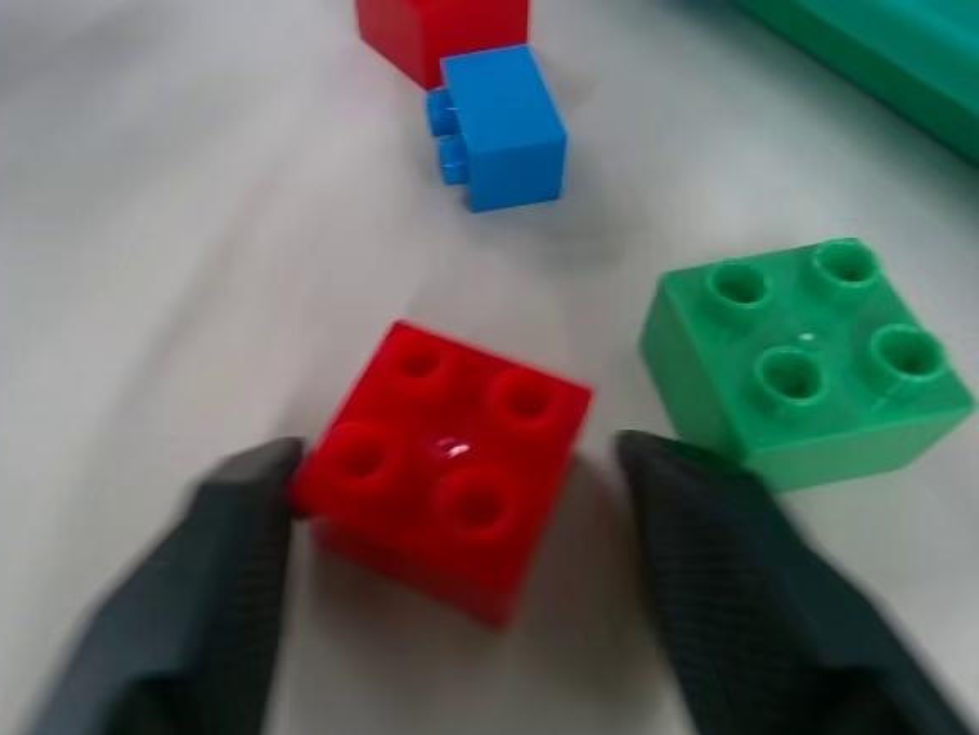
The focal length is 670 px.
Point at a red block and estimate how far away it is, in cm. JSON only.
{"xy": [433, 476], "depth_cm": 8.8}
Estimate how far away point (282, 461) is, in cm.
9.4
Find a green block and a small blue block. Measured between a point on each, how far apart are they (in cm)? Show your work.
Green block: pixel (789, 361), depth ≈ 9.0 cm
Small blue block: pixel (494, 118), depth ≈ 12.8 cm
Offset across the image ≈ 6.1 cm
Depth offset = 12.8 - 9.0 = 3.8 cm
Total distance = √(offset across the image² + depth offset²) = √(6.1² + 3.8²) = 7.2 cm
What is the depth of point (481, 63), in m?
0.136
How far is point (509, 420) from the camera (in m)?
0.090
